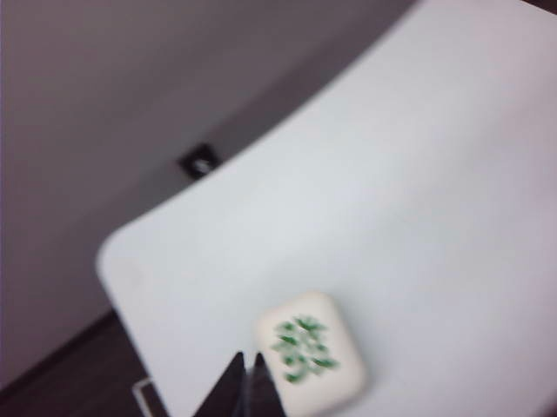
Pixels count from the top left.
> Could you estimate how far the mahjong seen at [309, 351] is from the fingertips of the gripper?
My estimate: 28.3 centimeters.
